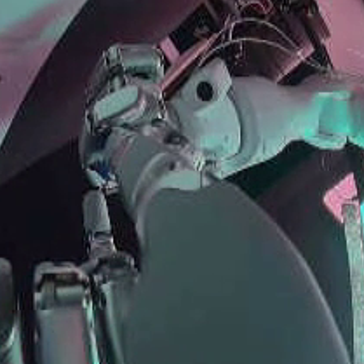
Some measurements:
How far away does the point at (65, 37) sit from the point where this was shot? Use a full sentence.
From the look of it, the point at (65, 37) is 214 millimetres from the camera.
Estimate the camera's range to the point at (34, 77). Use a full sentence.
The camera's distance to the point at (34, 77) comes out to 213 millimetres.
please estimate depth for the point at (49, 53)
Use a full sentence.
The estimated depth of the point at (49, 53) from the camera is 209 millimetres.
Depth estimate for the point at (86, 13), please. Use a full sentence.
The estimated depth of the point at (86, 13) from the camera is 213 millimetres.
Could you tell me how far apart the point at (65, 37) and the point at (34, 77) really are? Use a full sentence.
The point at (65, 37) and the point at (34, 77) are 47 millimetres apart.
